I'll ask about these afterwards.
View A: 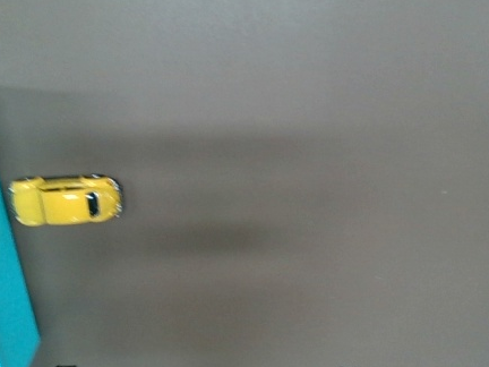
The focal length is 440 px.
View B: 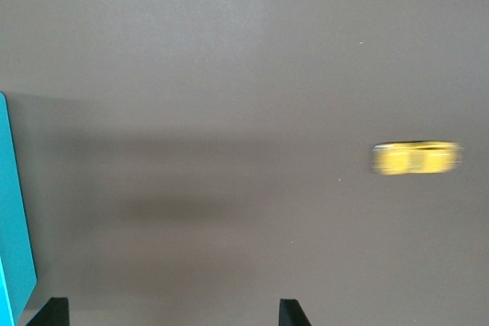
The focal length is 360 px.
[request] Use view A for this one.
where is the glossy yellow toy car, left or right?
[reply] left
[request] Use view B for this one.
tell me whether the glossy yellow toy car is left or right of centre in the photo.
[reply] right
